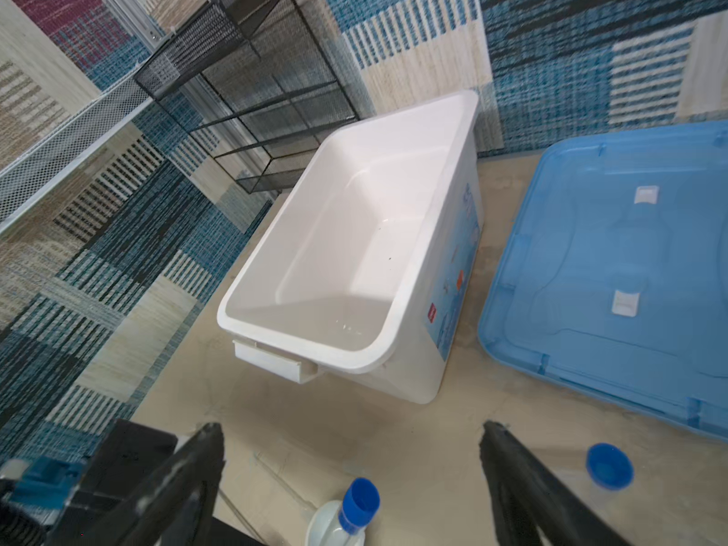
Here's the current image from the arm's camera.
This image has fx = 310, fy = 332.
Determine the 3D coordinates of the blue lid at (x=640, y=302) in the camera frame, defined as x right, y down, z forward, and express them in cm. [28.1, 3.1, 29.9]
